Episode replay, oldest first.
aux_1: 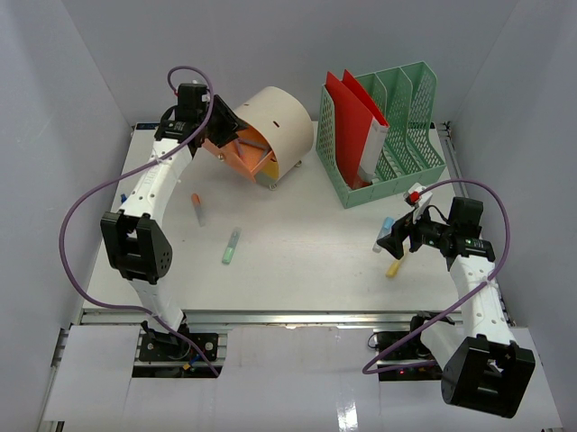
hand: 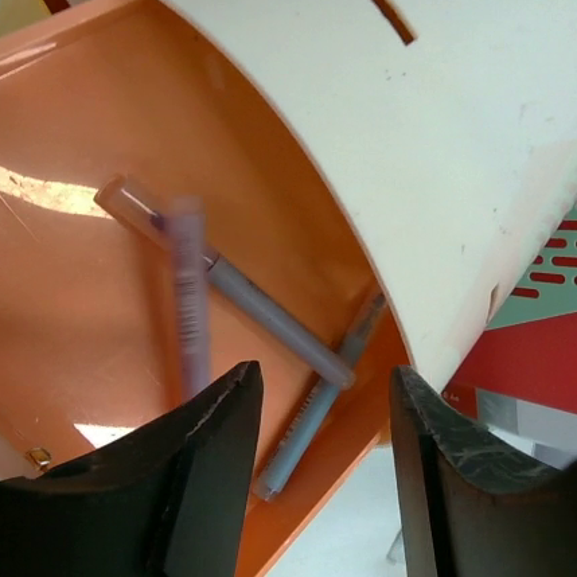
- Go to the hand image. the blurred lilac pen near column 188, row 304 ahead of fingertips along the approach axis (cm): 3.3
